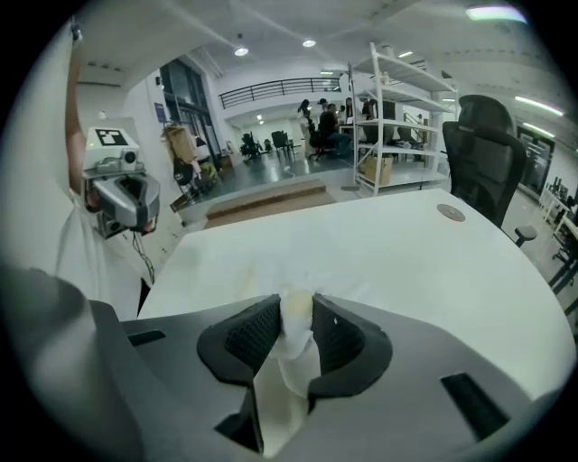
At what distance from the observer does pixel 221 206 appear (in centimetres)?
202.4

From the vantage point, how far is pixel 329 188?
2310mm

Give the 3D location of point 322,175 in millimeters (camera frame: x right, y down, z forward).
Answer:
(481, -928, 2225)

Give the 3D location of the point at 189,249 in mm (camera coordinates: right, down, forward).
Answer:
(-182, 35, 199)

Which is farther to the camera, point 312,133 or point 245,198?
point 312,133

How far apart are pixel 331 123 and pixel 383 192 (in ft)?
6.70

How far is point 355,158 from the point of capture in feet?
6.58

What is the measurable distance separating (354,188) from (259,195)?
1.60m

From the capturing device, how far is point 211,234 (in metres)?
0.22

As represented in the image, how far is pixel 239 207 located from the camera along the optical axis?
75.27 inches

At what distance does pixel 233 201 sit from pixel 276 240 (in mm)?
2184

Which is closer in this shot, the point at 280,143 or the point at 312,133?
the point at 312,133

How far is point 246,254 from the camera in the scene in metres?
0.17

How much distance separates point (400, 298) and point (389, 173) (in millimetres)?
2075

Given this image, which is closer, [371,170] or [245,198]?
[371,170]

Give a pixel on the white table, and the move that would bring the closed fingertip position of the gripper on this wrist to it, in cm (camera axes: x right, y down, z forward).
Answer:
(405, 243), offset (14.0, -3.7, 3.0)

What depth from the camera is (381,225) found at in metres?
0.17

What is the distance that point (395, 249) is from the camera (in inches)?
5.26

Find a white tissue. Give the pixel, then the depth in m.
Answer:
(297, 318), 0.098 m
